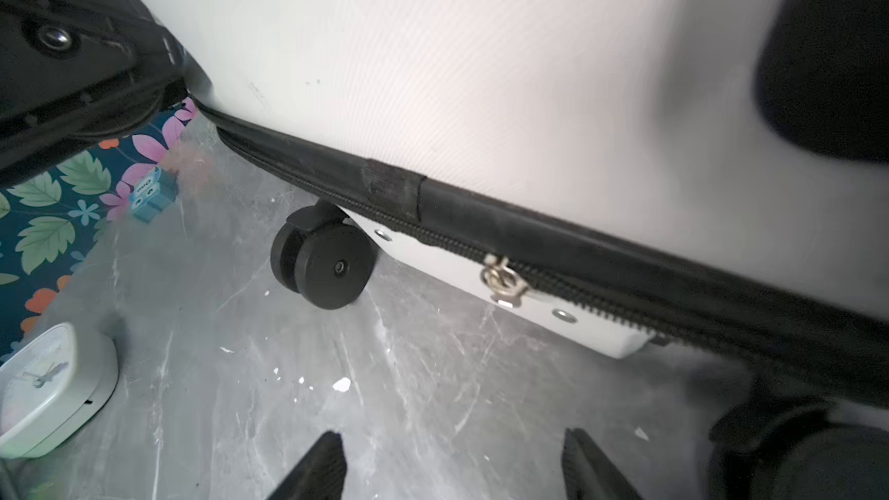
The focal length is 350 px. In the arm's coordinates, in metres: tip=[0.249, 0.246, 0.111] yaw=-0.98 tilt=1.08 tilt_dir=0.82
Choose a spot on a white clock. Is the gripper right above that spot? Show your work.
White clock: pixel (40, 393)
Spot straight below the gripper: (524, 461)
Error right in the image ≈ -0.384 m
Error up in the image ≈ 0.050 m
Image right, in the arm's axes = (cos(yaw), sin(yaw)) = (cos(-0.98), sin(-0.98)) = (0.557, -0.830)
Image up, in the arm's axes = (-sin(yaw), cos(yaw)) = (0.830, 0.557)
Move = error right * image right + error up * image up = -0.384 * (0.557, -0.830) + 0.050 * (0.830, 0.557) = (-0.172, 0.347) m
Target = tip + move = (0.249, 0.246) + (-0.172, 0.347) = (0.077, 0.593) m
Length of the move = sqrt((-0.172)^2 + 0.347^2) = 0.387 m
Lined up (within 0.02 m)? 0.387 >= 0.02, so no
